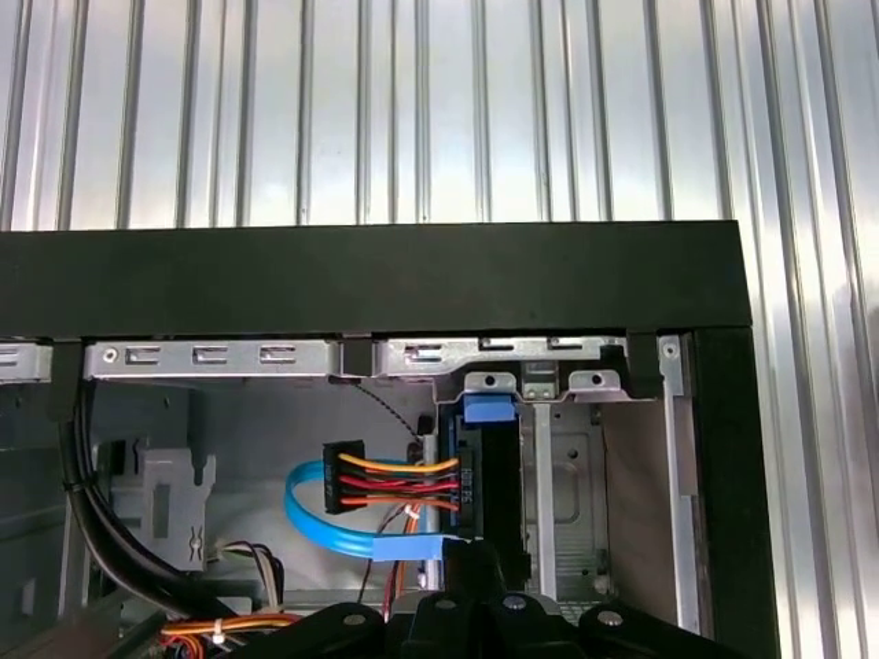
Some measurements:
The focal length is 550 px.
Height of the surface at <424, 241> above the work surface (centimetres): 18
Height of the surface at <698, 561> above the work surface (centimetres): 17
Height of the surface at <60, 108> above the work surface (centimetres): 0
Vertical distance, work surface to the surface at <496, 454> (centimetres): 16
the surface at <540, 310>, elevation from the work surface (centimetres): 17
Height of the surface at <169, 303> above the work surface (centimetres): 17
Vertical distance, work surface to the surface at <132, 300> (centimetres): 17
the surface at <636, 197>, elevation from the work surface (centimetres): 0
